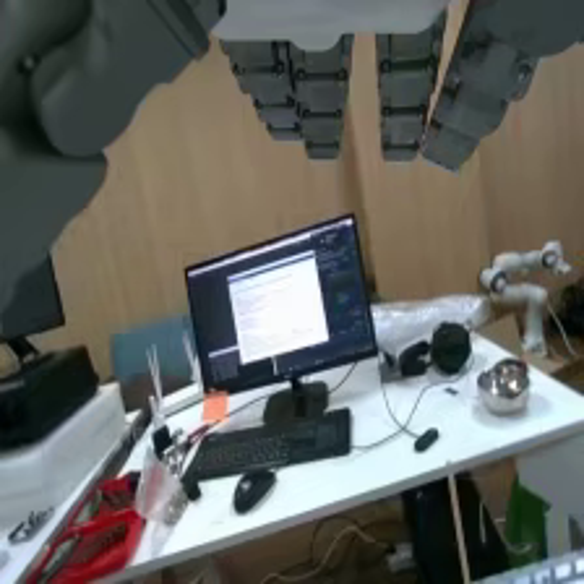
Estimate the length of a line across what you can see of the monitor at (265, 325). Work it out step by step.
Real size ~ 53.8 cm
Edges: (197, 337), (370, 308)
Size in pixels = sqrt((370 - 197)**2 + (337 - 308)**2) = 175 px
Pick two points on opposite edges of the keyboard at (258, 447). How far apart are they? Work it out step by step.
Real size ~ 43.9 cm
Edges: (193, 460), (349, 430)
Size in pixels = sqrt((349 - 193)**2 + (460 - 430)**2) = 159 px
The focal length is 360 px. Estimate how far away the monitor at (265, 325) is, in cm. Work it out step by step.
Depth = focal length * real size / size in pixels = 360 * 53.8 / 175 = 110.7 cm
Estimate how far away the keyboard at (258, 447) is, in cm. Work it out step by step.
Depth = focal length * real size / size in pixels = 360 * 43.9 / 159 = 99.4 cm
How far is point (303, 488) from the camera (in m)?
0.793
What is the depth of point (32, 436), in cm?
100.9
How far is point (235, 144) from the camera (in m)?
2.723
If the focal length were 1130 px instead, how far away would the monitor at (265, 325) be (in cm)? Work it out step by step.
Depth = focal length * real size / size in pixels = 1130 * 53.8 / 175 = 347.4 cm
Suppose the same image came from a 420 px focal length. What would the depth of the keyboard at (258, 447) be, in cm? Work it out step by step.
Depth = focal length * real size / size in pixels = 420 * 43.9 / 159 = 116.0 cm
